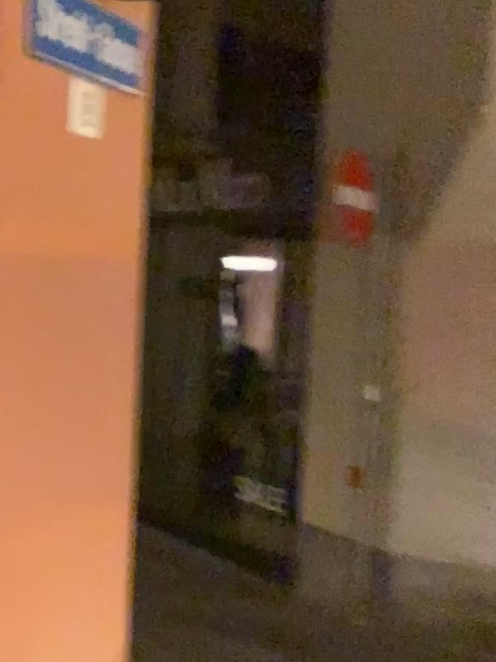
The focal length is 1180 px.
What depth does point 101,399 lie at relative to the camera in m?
3.46

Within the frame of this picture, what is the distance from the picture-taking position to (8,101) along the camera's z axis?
290cm

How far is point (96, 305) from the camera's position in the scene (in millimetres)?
3337

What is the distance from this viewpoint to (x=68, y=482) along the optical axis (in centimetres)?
327
